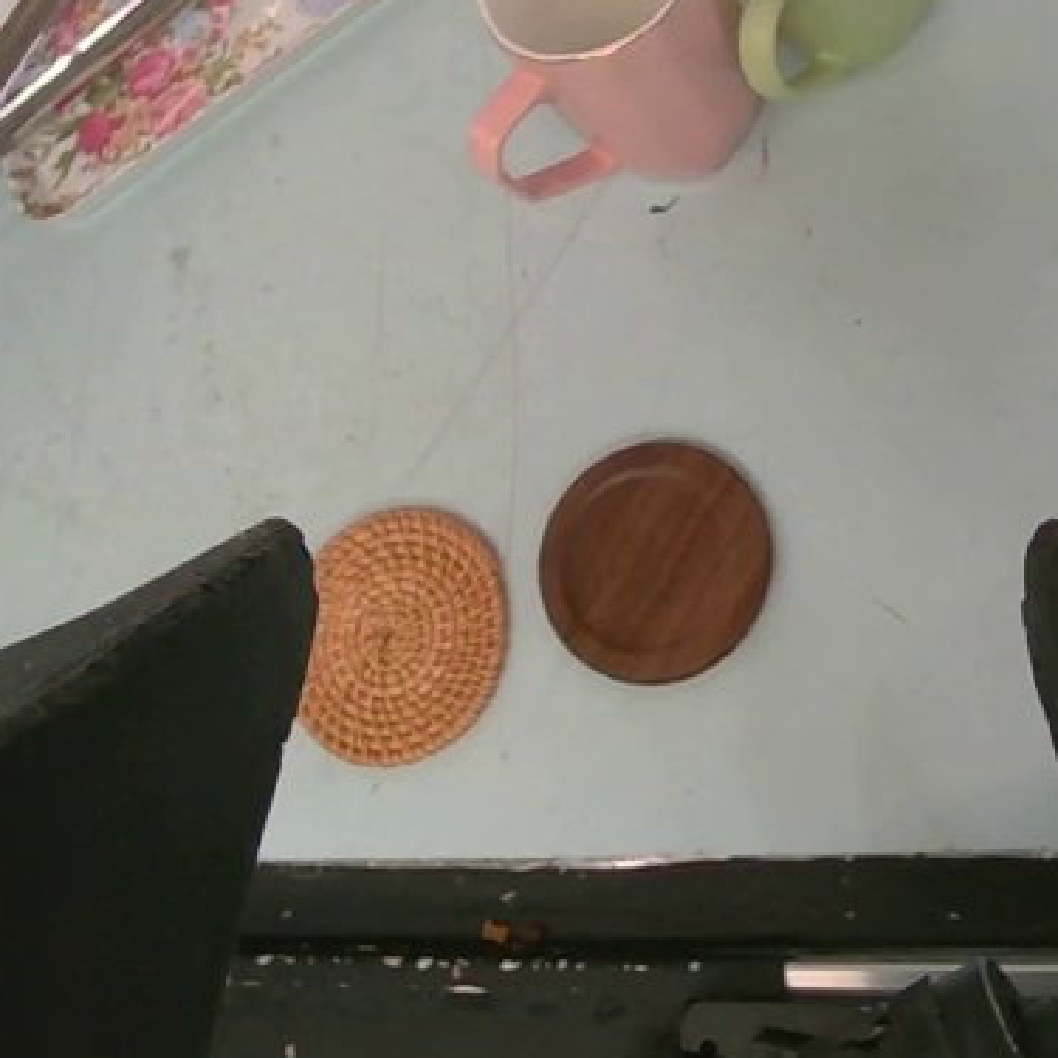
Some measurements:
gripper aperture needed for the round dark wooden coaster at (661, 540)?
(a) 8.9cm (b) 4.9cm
(a) 8.9cm

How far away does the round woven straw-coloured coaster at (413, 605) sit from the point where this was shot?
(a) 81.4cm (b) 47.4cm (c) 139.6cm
(b) 47.4cm

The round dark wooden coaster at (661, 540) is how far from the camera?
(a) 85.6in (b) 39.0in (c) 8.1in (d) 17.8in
(d) 17.8in

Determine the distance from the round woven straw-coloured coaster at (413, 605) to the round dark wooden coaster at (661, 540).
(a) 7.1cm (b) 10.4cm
(b) 10.4cm

